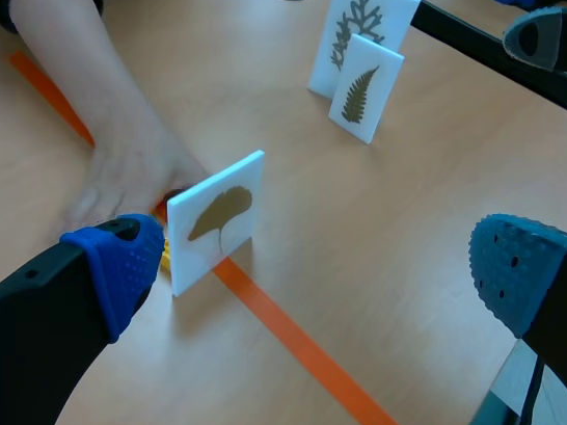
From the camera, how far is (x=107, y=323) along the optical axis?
9.3cm

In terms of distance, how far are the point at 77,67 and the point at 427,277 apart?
37.1 centimetres

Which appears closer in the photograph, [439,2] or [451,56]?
[451,56]

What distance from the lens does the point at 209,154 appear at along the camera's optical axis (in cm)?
42.3

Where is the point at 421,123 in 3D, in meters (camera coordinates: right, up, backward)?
(0.178, 0.116, -0.527)

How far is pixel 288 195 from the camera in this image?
0.406 metres

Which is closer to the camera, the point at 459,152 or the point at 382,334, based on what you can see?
the point at 382,334

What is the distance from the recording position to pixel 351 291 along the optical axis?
34.9cm

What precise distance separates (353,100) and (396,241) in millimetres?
175

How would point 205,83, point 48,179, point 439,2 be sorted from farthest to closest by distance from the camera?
point 439,2, point 205,83, point 48,179

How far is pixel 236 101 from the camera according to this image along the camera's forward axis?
0.488 meters

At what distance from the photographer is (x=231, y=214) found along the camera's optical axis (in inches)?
12.39

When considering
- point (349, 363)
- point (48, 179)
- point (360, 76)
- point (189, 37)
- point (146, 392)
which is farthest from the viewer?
point (189, 37)

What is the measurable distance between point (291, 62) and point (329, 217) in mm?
272

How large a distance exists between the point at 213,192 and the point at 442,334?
0.726 ft

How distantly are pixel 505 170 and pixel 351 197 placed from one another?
21.6 centimetres

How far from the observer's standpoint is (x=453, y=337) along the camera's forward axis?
1.104 feet

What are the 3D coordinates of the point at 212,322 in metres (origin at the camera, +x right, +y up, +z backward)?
(-0.054, -0.084, -0.310)

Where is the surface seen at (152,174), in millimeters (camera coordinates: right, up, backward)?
(-113, 33, -351)

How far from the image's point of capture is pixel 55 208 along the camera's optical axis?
1.146 feet

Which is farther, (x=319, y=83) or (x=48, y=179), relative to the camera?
(x=319, y=83)

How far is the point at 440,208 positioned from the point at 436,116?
0.169 m

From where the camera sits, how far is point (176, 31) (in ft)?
1.844
